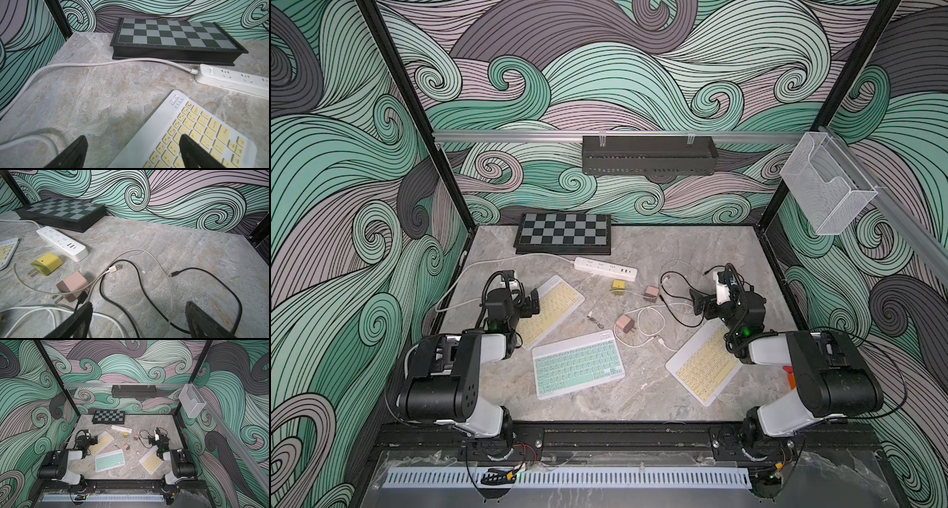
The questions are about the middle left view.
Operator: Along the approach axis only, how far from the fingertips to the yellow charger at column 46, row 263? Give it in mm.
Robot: 131 millimeters
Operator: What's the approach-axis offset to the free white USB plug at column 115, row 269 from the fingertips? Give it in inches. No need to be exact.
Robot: 5 inches
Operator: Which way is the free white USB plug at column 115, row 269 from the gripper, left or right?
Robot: left
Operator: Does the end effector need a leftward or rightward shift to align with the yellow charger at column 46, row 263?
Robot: left
